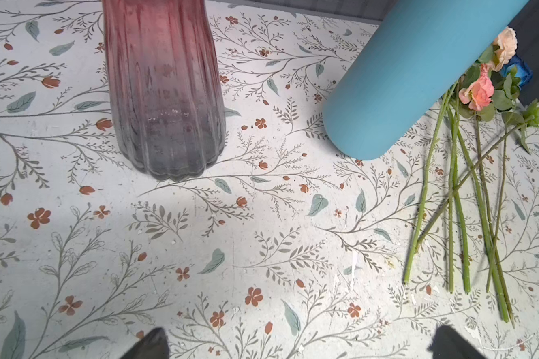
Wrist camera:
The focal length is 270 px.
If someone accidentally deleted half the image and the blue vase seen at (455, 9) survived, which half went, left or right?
left

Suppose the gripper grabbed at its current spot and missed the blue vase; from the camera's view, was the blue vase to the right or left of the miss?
right

